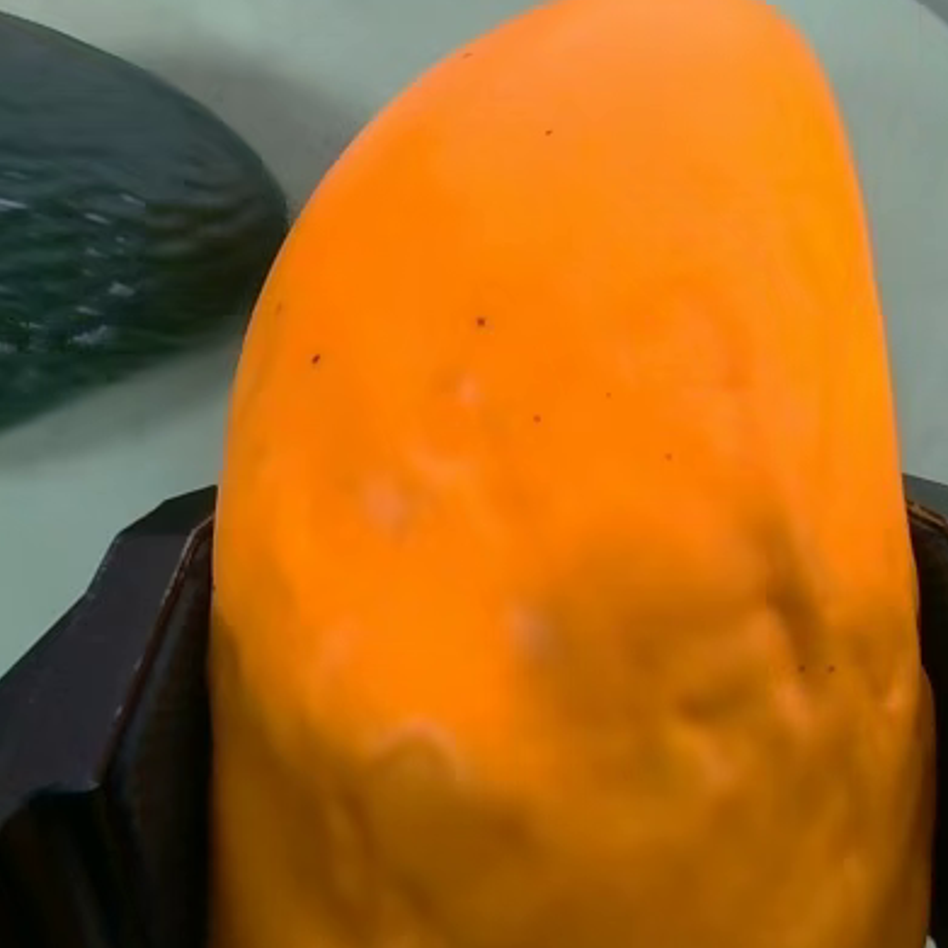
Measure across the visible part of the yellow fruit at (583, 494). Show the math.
Real size: about 4.9 cm
Opposite edges: (221, 494), (903, 494)
Size in the image = 903 - 221 = 682 px
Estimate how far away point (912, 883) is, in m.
0.07
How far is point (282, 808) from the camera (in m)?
0.06
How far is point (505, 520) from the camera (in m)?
0.06
